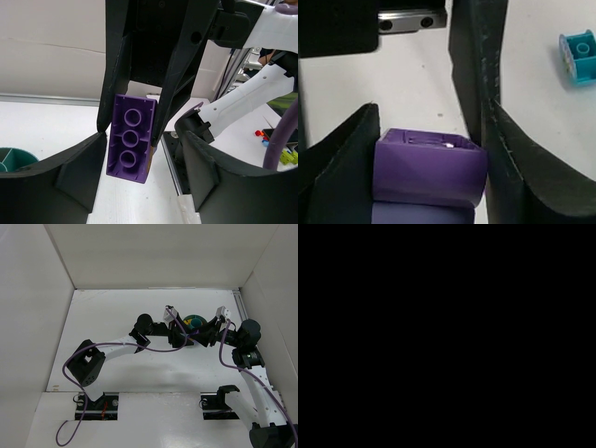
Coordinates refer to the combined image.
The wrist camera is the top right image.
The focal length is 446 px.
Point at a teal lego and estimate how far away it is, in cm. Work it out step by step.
Pixel: (581, 60)
Opposite edges: (575, 34), (591, 82)
Size in pixels = √((591 − 575)² + (82 − 34)²) = 51 px
Real size ≈ 5.4 cm
Distance = focal length × real size ÷ size in pixels = 446 × 5.4 ÷ 51 = 47.2 cm
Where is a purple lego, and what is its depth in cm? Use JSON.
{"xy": [423, 201], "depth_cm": 12.7}
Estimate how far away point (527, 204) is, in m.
0.065
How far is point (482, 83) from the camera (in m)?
0.161
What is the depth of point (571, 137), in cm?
45.4
